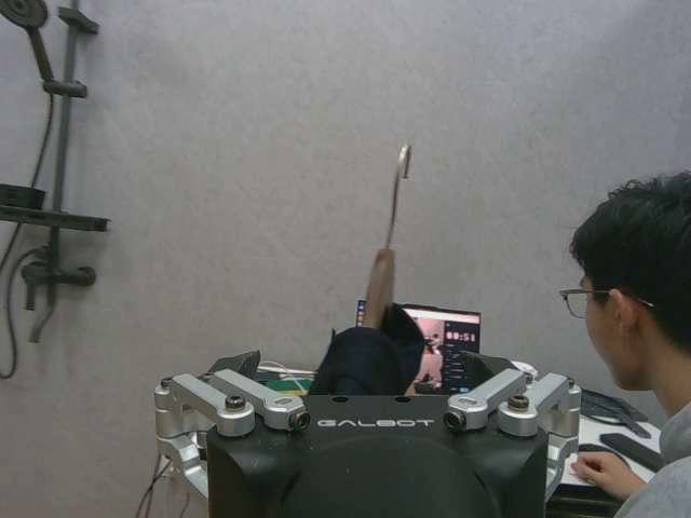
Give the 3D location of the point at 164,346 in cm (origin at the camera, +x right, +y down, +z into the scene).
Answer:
(-53.5, 25.9, 128.3)

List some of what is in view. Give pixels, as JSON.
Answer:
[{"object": "metal hook", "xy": [396, 199]}]

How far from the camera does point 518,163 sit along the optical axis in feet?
4.238

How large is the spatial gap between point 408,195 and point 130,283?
2.874 ft

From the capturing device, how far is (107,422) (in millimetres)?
1291

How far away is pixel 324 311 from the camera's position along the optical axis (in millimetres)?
1295

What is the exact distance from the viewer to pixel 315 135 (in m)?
1.257

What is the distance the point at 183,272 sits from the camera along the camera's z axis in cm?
126.9

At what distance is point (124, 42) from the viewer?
47.97 inches

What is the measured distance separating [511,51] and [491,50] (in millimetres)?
60

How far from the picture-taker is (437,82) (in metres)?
1.262

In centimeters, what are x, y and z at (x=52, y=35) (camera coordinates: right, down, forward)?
(-82.7, -65.0, 120.7)

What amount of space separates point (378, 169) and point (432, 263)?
0.329m

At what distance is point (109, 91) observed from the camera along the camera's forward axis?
4.023 ft

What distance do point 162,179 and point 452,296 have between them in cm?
94.2
